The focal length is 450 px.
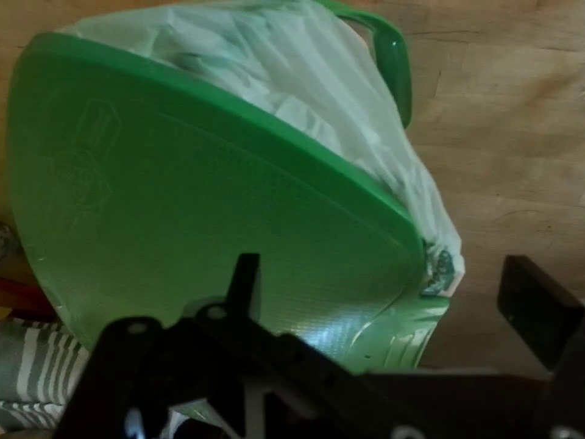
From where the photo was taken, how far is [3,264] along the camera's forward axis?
0.578 meters

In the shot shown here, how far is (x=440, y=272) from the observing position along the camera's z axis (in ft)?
0.579

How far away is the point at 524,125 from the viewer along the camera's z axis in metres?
0.382

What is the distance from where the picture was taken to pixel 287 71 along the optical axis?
167 mm

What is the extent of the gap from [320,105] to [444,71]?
0.238m

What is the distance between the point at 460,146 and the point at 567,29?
11.6 centimetres

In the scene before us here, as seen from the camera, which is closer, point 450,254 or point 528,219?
point 450,254

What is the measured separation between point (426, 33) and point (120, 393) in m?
0.341

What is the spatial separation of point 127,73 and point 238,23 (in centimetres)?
4.6

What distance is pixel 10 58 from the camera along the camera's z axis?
1.325 feet

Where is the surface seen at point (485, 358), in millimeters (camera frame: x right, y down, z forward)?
(262, 189, 606)

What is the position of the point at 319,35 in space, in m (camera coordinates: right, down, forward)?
(0.011, -0.072, 0.175)

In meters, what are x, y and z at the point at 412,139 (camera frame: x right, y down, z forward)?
(0.108, -0.073, 0.405)

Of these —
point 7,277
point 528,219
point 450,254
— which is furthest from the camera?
point 7,277

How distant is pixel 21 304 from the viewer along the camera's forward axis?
2.086 ft

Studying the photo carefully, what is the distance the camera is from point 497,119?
38.1 centimetres

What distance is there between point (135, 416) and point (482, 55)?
1.182 ft

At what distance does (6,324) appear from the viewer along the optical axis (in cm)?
48.3

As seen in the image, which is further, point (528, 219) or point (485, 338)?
point (485, 338)

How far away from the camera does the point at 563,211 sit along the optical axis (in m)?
0.434

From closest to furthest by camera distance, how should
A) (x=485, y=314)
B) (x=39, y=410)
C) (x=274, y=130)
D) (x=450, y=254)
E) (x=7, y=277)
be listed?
(x=274, y=130) < (x=450, y=254) < (x=39, y=410) < (x=485, y=314) < (x=7, y=277)

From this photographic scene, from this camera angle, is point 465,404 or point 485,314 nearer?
point 465,404

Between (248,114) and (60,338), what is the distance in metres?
0.424
